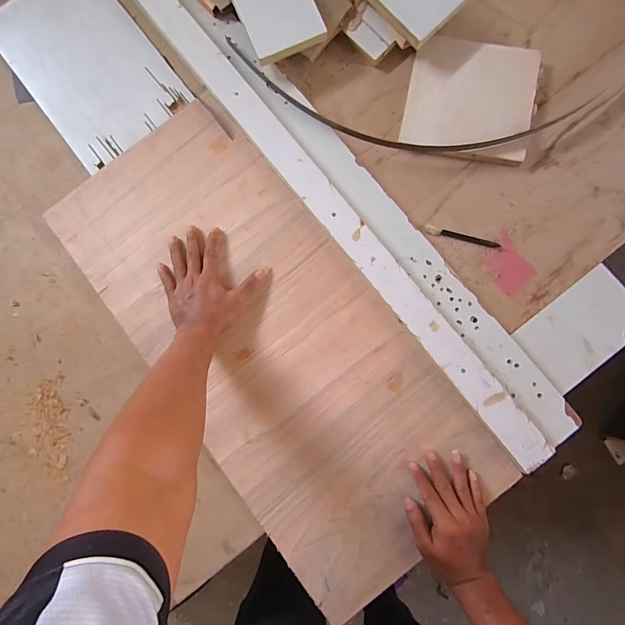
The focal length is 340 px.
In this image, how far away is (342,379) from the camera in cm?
52.6

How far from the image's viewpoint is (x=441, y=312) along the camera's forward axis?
0.528 m

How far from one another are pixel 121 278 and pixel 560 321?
2.327 feet

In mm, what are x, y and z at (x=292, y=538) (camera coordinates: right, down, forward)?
(-30, 337, 507)

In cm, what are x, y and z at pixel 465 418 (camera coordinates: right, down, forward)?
(22.9, 15.9, 51.1)

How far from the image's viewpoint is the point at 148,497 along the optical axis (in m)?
0.267

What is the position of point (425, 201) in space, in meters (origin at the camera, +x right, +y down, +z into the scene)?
(0.186, -0.183, 0.561)

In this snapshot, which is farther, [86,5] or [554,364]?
[86,5]

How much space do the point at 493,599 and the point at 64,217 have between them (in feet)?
2.769

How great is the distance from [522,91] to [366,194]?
300 millimetres

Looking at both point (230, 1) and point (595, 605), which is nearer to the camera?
point (230, 1)

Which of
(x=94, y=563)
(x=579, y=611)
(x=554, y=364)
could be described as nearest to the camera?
(x=94, y=563)

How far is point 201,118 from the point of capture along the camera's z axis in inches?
23.00

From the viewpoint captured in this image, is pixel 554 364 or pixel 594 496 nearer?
pixel 554 364

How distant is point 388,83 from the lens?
1.913ft

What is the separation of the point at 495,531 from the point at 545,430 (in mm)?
959

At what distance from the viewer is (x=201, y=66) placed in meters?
0.567

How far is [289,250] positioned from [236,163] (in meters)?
0.174

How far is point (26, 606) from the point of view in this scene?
185 millimetres

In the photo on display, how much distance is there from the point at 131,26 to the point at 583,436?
5.581ft

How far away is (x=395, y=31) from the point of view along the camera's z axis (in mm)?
559

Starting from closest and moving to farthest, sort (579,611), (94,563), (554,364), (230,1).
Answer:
(94,563) → (554,364) → (230,1) → (579,611)

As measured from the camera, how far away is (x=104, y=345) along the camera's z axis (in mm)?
563
